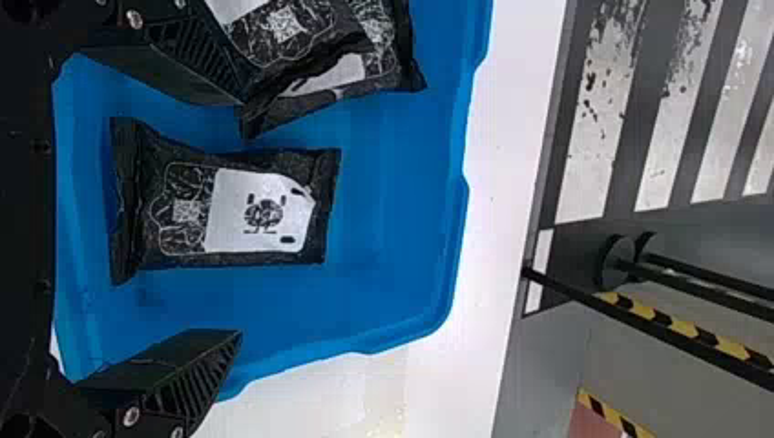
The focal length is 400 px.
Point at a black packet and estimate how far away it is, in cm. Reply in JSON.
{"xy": [221, 210], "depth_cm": 23.4}
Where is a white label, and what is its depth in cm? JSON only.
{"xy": [261, 205], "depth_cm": 24.6}
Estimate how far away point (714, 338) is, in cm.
183.1
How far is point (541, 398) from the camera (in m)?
2.189
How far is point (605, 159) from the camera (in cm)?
191.0
